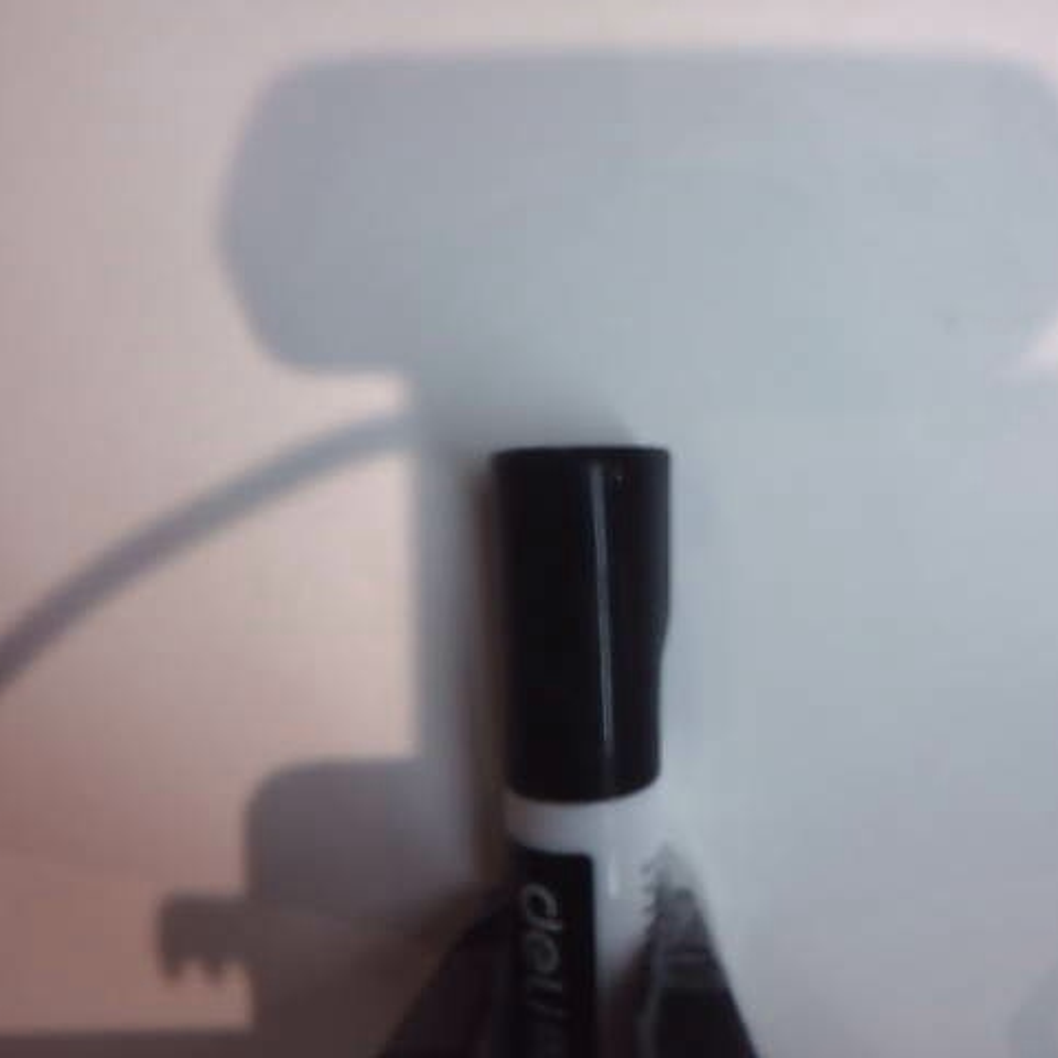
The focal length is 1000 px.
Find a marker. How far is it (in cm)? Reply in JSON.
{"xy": [583, 512], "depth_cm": 8.2}
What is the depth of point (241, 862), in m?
0.09
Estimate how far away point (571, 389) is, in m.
0.09
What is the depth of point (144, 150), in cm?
8.4
